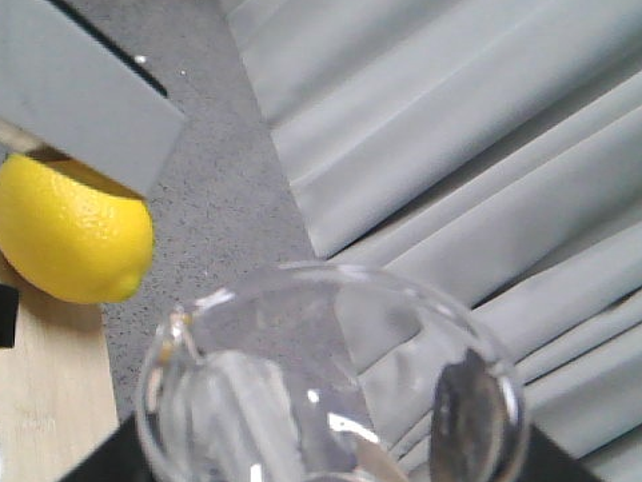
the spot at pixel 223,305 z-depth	0.11 metres
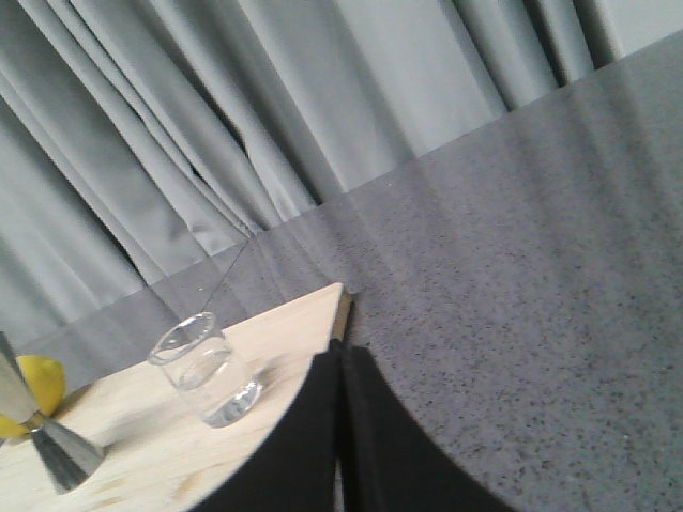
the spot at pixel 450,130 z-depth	0.72 metres
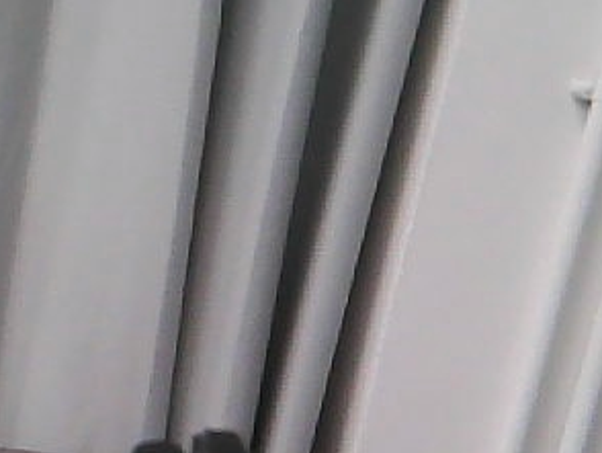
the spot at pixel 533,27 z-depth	0.76 metres
